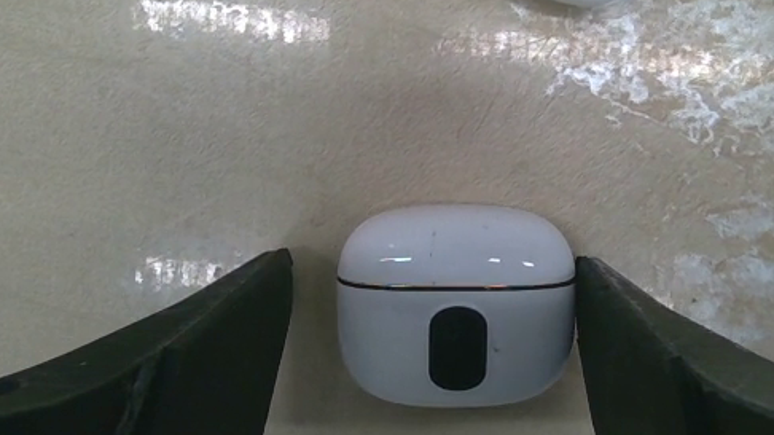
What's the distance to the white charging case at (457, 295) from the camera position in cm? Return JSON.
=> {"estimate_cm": 12.9}
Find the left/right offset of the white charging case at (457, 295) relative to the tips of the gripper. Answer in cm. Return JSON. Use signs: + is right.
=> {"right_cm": 0.6}
